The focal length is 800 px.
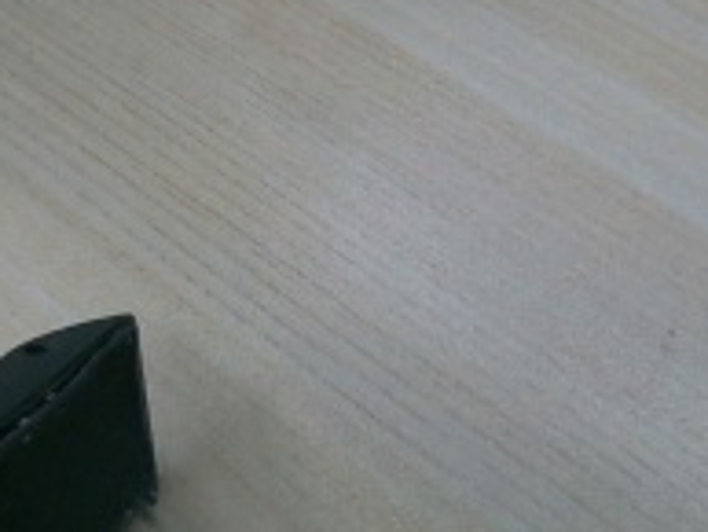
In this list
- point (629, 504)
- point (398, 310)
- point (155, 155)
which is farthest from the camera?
point (155, 155)

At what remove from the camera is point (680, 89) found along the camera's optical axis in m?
0.153

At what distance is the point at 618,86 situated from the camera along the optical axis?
0.507 ft

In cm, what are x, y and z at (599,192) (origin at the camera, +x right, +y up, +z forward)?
(4.5, 1.4, 14.3)

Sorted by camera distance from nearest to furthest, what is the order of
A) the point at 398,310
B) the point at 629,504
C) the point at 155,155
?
1. the point at 629,504
2. the point at 398,310
3. the point at 155,155

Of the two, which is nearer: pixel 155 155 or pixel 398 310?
pixel 398 310

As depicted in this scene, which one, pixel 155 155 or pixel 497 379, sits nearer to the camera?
pixel 497 379

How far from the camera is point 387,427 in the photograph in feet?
0.417

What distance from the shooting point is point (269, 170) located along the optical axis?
154mm

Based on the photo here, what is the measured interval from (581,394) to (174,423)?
0.066 m

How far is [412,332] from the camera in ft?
0.441

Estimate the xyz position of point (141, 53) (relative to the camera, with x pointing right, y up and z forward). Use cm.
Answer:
(-4.3, 4.3, 17.2)

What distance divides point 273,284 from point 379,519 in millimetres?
45

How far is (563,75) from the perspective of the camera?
0.157 meters

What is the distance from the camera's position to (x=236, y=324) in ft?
0.457

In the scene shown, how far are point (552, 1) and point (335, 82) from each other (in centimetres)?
5.0

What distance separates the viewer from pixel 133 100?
0.545ft

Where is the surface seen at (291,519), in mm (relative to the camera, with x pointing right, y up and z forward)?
(-9, -39, 122)

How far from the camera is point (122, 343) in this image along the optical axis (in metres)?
0.089

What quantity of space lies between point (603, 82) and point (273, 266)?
0.244ft

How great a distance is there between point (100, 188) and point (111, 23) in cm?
4.2
